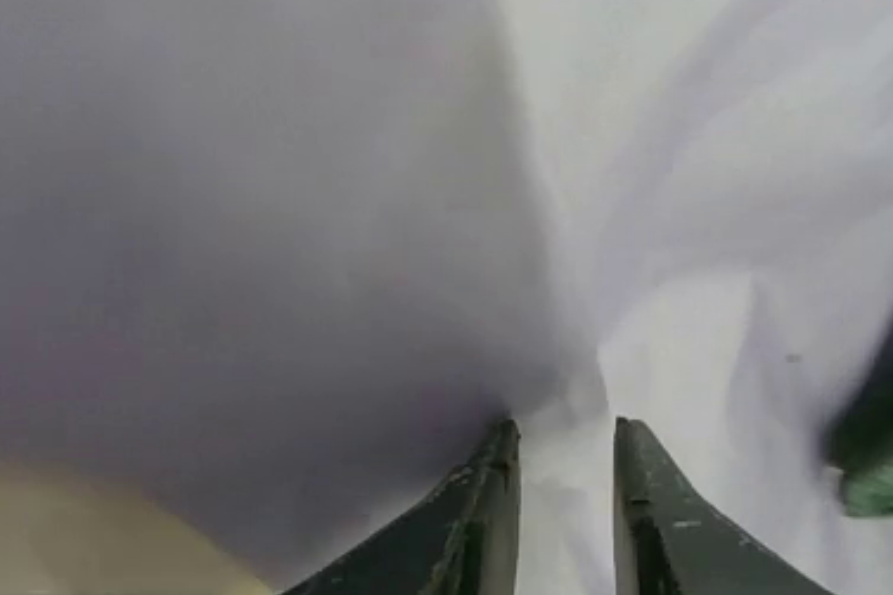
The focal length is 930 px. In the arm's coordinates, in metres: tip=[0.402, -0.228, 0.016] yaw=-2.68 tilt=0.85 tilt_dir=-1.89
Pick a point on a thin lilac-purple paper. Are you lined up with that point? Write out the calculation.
Thin lilac-purple paper: at (287, 117)
Where the gripper would land if lowered straight down: (529, 433)
Gap right in the image ~ -0.038 m
Gap up in the image ~ 0.054 m
Image right, in the arm's axes = (cos(yaw), sin(yaw)) = (cos(-2.68), sin(-2.68)) = (-0.895, -0.445)
Image up, in the arm's axes = (-sin(yaw), cos(yaw)) = (0.445, -0.895)
Move = gap right * image right + gap up * image up = -0.038 * (-0.895, -0.445) + 0.054 * (0.445, -0.895) = (0.058, -0.031) m
New position = tip + move = (0.402, -0.228) + (0.058, -0.031) = (0.460, -0.259) m
Length of the move = sqrt(0.058**2 + (-0.031)**2) = 0.066 m
Lined up (within 0.02 m)? 0.066 >= 0.02, so no
